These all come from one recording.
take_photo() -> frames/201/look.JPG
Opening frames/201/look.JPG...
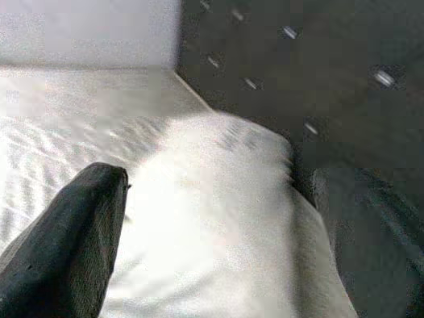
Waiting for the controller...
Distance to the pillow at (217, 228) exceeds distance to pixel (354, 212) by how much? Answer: 0.386 m
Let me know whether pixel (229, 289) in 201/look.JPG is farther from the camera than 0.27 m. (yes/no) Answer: Yes
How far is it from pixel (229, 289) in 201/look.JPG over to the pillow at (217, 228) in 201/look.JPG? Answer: 0.085 m
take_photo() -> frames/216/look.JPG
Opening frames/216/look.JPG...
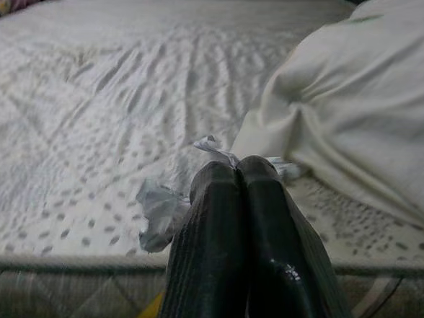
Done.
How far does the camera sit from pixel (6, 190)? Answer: 0.280 m
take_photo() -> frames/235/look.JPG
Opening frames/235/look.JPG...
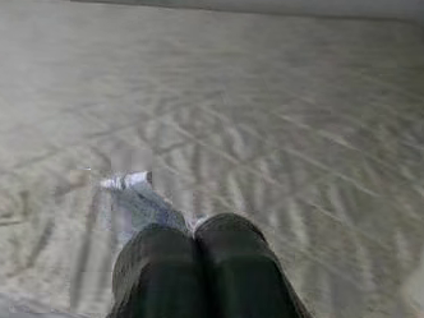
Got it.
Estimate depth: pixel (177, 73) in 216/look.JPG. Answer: 0.535 m
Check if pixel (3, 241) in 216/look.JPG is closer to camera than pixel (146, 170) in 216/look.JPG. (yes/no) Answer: Yes
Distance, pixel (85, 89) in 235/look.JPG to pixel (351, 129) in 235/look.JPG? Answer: 0.481 m
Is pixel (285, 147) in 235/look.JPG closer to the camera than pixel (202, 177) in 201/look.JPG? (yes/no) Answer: No
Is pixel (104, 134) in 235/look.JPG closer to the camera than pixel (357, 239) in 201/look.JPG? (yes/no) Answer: No
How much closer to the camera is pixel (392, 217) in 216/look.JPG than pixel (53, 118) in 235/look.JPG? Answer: 0.614 m
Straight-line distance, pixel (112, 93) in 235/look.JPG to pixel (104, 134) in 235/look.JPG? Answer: 0.144 m
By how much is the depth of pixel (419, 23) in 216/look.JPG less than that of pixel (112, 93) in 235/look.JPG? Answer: 0.712 m
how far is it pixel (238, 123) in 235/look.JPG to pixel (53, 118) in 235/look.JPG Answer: 0.316 m
